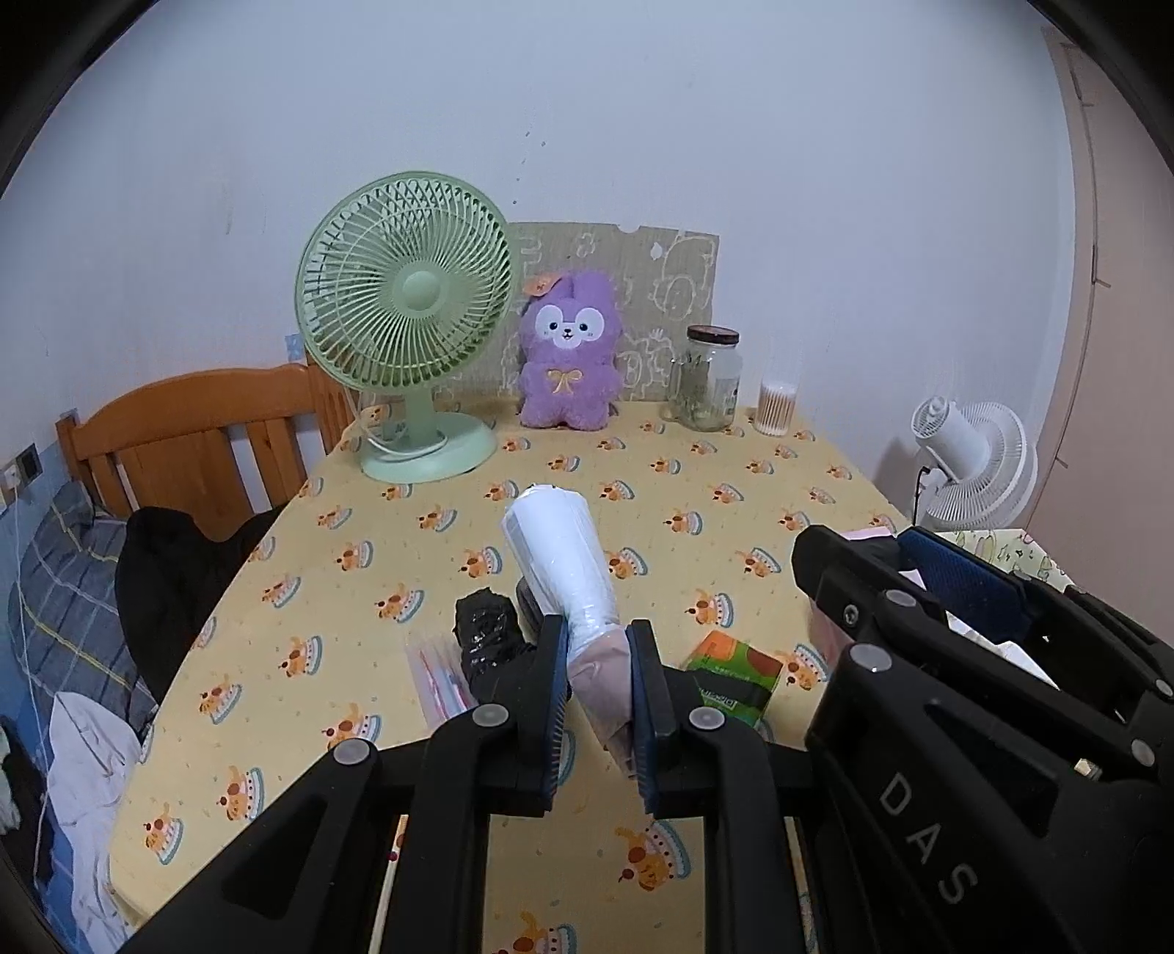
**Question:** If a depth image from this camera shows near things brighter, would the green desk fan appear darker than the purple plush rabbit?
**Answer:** No.

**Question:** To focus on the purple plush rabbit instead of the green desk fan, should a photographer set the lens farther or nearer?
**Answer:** Farther.

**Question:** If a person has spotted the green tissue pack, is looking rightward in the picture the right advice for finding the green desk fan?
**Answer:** No.

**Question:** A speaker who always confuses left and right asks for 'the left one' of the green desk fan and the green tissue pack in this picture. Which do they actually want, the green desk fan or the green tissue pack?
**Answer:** The green tissue pack.

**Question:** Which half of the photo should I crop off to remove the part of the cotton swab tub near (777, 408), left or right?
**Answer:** Right.

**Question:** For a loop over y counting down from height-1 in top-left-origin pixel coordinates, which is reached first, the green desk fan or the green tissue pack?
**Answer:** The green tissue pack.

